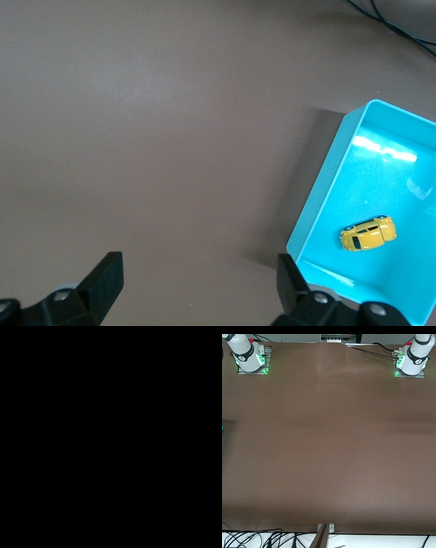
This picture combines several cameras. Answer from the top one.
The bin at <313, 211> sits 34.3 centimetres from the gripper's fingertips.
